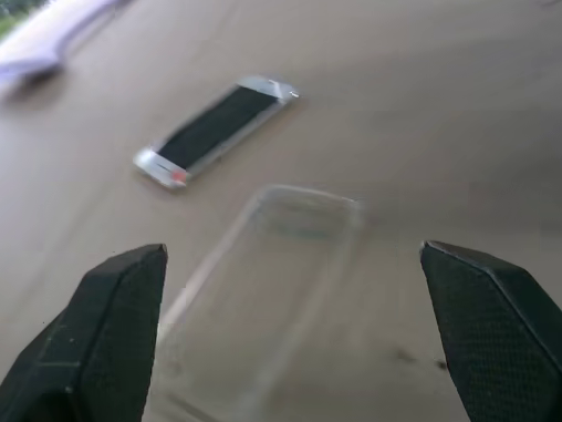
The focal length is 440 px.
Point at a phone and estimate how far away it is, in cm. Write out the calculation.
Position in the image: (216, 130)
Edge pixels: (150, 177), (282, 83)
Span in pixels = √((282 − 150)² + (177 − 83)²) = 162 px
Actual span ≈ 11.1 cm
Distance from the camera = focal length × actual span / span in pixels = 440 × 11.1 / 162 = 30.1 cm
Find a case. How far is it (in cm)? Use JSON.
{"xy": [262, 295], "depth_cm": 19.6}
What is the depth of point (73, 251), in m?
0.26
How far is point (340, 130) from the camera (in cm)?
25.4
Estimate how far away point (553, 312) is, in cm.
6.6
